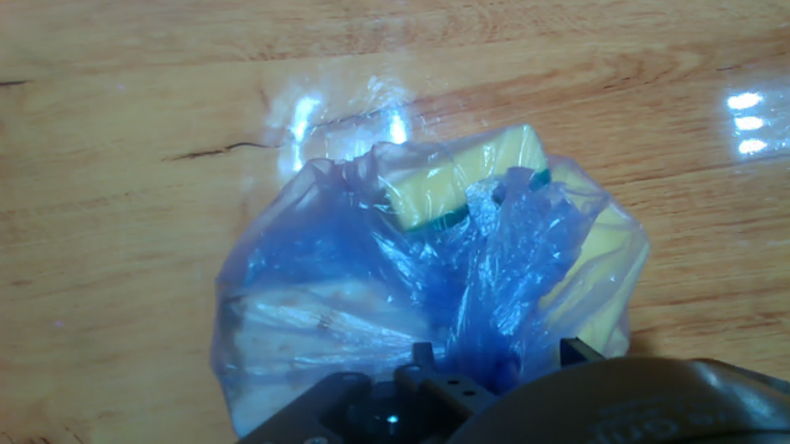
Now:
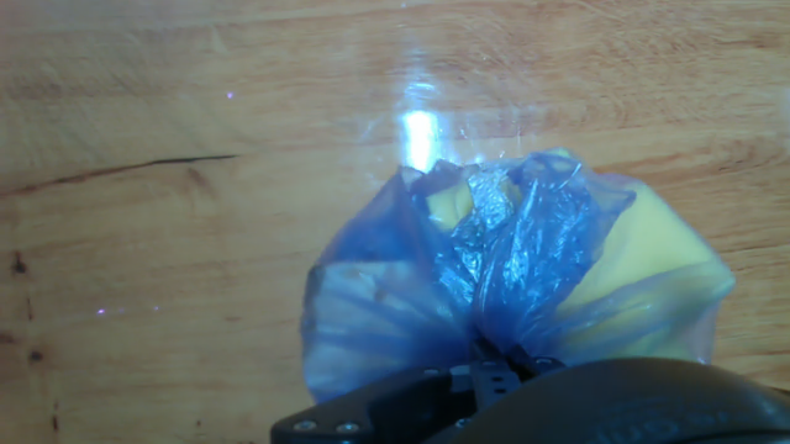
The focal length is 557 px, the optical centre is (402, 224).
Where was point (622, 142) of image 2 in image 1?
[491, 58]
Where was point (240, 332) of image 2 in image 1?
[29, 299]
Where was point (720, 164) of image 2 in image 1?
[604, 82]
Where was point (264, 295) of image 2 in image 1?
[60, 252]
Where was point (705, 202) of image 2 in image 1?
[588, 127]
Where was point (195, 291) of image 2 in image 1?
out of view
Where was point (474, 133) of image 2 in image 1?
[317, 50]
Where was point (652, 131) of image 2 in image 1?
[524, 45]
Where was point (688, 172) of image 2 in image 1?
[567, 91]
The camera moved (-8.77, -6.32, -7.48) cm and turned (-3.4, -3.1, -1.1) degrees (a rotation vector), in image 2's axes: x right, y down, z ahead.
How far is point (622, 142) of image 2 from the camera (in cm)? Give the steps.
Same point in image 1: (491, 58)
Lens distortion: small
Without the rotation = (491, 58) rotated by (3.4, 3.1, 1.1) degrees = (528, 21)
Shift in y = 21 - 142 = -121 px
Pixels from centre = 21 - 224 = -203 px
Depth = (focal length × move down - pixels from centre × move ahead) / shift = (557 × (-6.32) - (-203) × (-7.48)) / (-121) = (-3520.24 - 1518.44) / (-121) = -5038.68 / (-121) = 41.6 cm
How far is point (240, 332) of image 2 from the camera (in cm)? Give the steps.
Same point in image 1: (29, 299)
Lens distortion: small
Without the rotation = (29, 299) rotated by (3.4, 3.1, 1.1) degrees = (72, 257)
Shift in x = 72 - 240 = -168 px
Pixels from centre = 72 - 402 = -330 px
Depth = (focal length × move right - pixels from centre × move ahead) / shift = (557 × (-8.77) - (-330) × (-7.48)) / (-168) = (-4884.89 - 2468.4) / (-168) = -7353.29 / (-168) = 43.8 cm
